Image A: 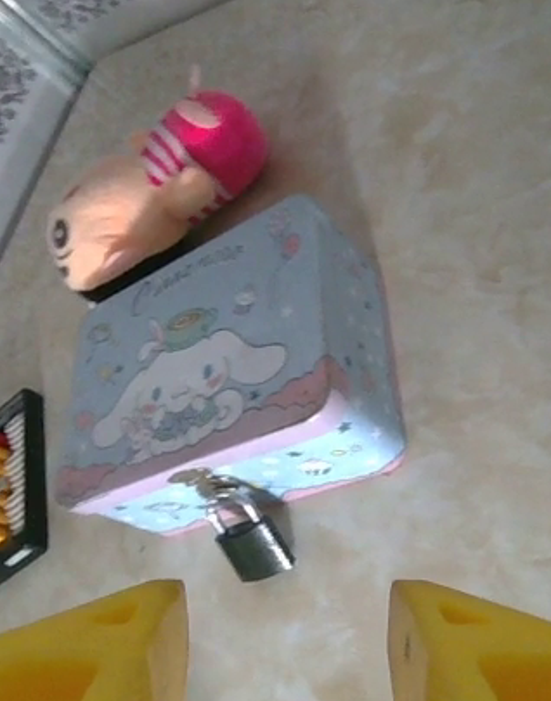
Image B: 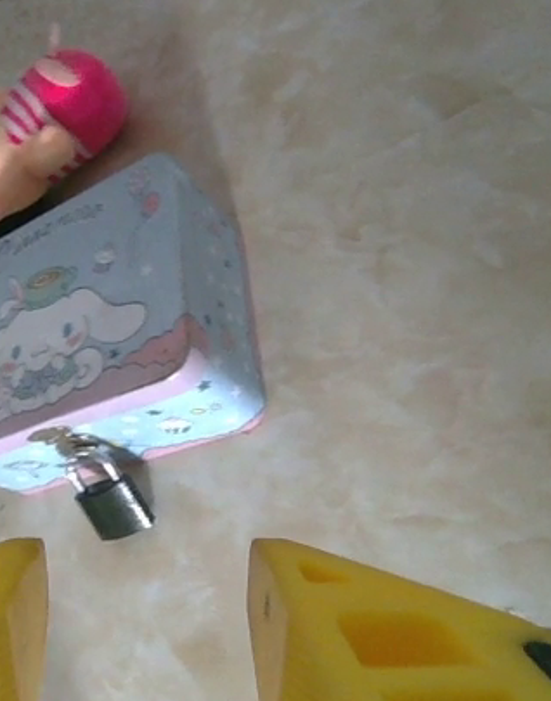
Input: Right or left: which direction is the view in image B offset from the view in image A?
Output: right
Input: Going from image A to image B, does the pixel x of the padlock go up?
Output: no
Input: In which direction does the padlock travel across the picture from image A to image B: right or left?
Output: left
